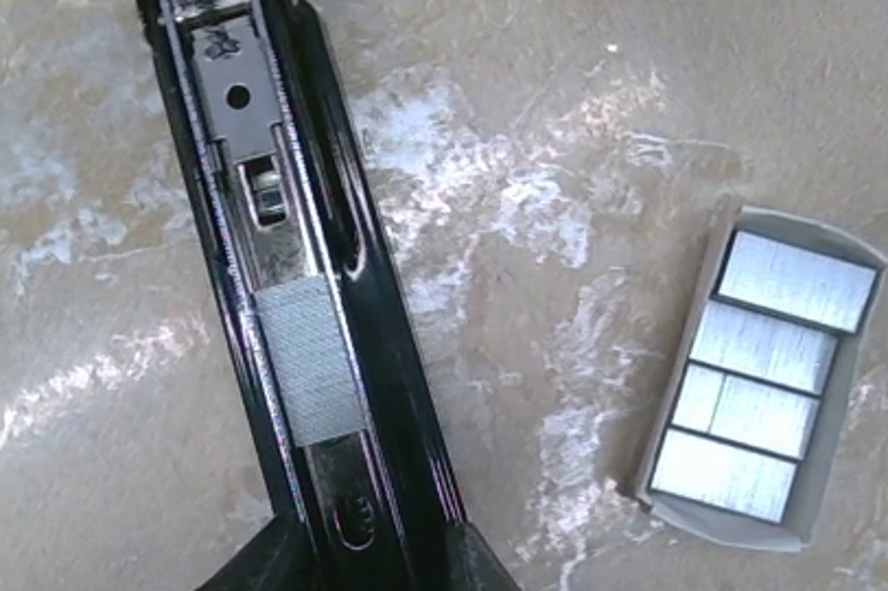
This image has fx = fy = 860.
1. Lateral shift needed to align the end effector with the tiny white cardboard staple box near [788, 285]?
7.4cm to the right.
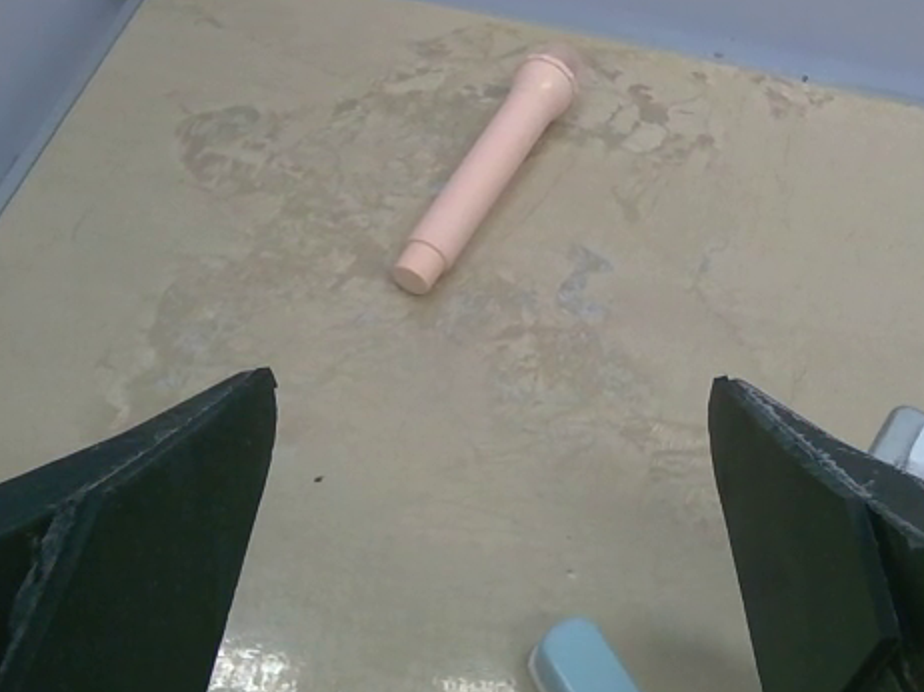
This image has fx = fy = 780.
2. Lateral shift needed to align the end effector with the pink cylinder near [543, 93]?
1.7cm to the right.
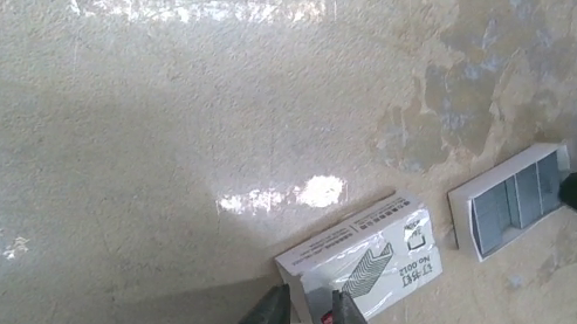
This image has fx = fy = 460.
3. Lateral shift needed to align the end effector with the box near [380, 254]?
2.4cm to the right.
